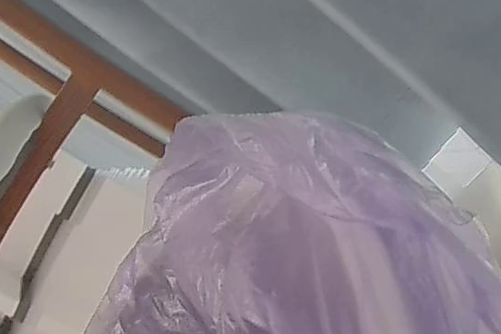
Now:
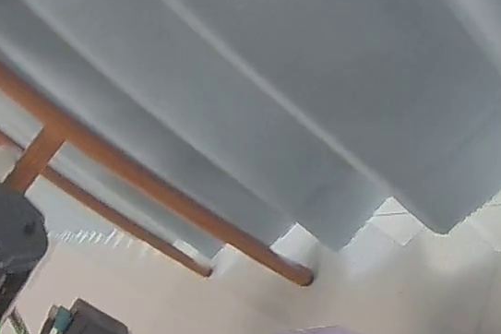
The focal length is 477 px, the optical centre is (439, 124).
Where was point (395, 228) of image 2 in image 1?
[459, 166]
